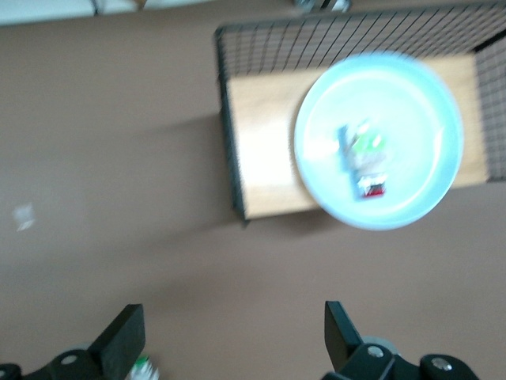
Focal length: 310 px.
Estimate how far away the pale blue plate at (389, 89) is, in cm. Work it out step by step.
Physical size ≈ 18.8 cm
Opposite edges: (378, 53), (378, 229)
Size in the image = 229 - 53 = 176 px
Depth = focal length * physical size / size in the image = 310 * 18.8 / 176 = 33.1 cm
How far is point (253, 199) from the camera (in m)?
0.33
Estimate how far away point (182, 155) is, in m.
0.48
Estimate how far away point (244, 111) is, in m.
0.33
